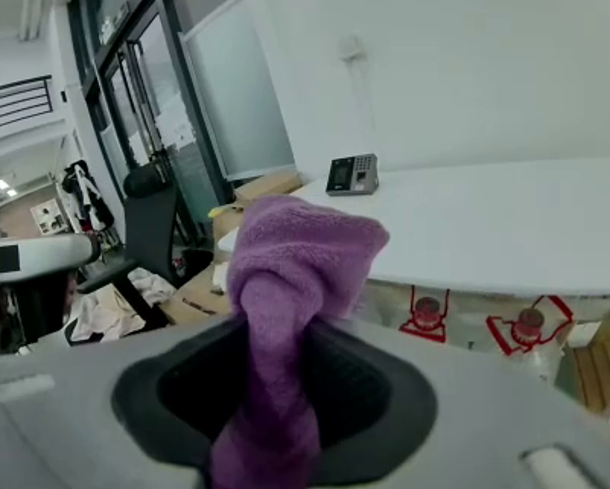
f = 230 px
Is a purple cloth visible?
Answer:
Yes.
Seen from the camera, which is farther off, the spot at pixel (253, 209) or the spot at pixel (247, 32)?
Answer:
The spot at pixel (247, 32).
